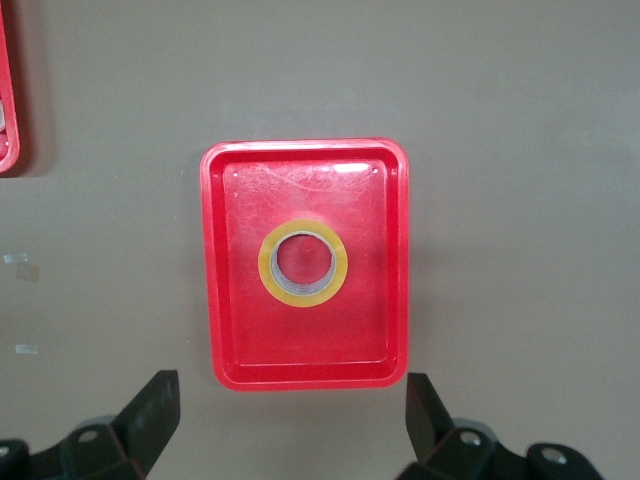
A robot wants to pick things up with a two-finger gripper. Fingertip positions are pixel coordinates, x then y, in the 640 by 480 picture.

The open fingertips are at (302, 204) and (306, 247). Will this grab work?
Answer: Yes

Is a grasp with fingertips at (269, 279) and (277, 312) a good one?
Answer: No

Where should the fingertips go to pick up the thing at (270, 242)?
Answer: [[321, 264], [352, 270]]

